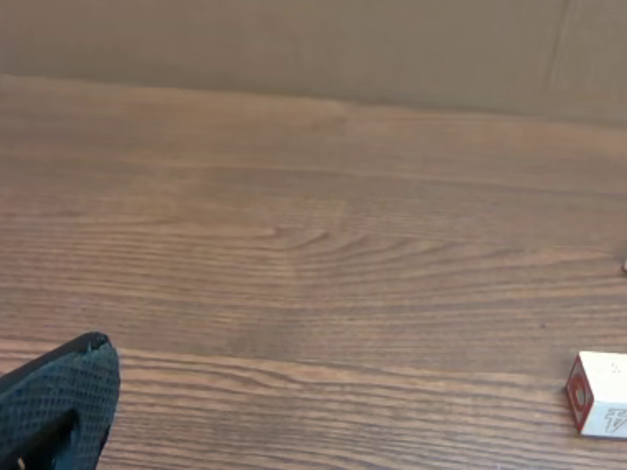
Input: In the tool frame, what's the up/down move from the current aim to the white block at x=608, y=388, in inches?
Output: 5.3 inches down
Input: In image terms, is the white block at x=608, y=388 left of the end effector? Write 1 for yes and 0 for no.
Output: 0
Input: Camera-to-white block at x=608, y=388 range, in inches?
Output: 10.2 inches
